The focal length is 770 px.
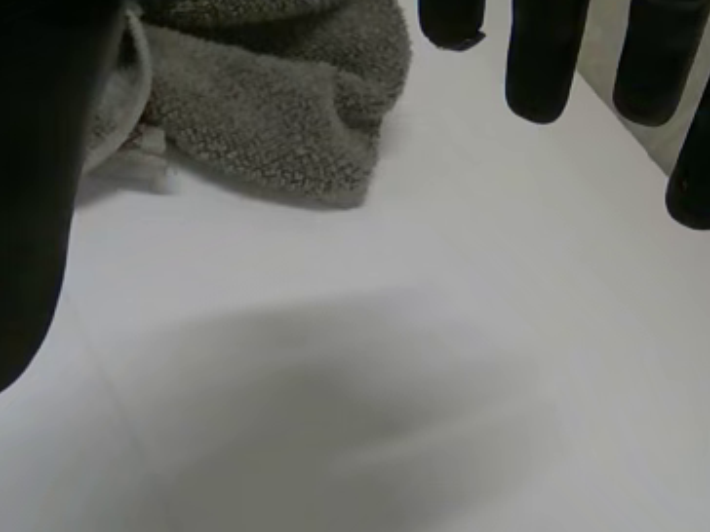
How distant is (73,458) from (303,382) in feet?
0.35

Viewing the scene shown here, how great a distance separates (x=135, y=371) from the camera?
0.34 m

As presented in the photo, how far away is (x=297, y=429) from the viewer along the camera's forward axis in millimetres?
350

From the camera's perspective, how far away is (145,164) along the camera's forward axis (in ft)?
1.28

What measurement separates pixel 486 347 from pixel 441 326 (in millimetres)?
28

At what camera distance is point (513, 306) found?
0.45m

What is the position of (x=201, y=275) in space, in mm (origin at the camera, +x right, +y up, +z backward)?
(-72, -5, -376)

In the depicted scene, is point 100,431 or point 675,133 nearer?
point 100,431

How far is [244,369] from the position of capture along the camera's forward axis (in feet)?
1.17

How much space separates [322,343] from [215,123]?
0.13m

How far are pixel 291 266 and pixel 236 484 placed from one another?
4.72 inches

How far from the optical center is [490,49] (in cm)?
60.7

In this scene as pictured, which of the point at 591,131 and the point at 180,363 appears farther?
the point at 591,131

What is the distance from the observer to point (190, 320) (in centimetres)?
36.0

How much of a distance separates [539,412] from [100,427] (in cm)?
22.4

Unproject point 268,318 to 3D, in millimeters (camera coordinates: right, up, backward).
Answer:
(-41, -26, -378)

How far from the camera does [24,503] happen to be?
11.46 inches

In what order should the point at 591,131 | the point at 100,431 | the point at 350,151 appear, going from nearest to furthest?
the point at 100,431
the point at 350,151
the point at 591,131

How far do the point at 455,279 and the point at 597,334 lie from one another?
0.10 m

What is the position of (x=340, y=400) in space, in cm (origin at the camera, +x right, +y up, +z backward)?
(-0.6, -6.5, -36.8)

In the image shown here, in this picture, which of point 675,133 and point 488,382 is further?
point 675,133

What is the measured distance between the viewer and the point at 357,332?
39.4cm

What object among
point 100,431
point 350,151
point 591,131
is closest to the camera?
point 100,431
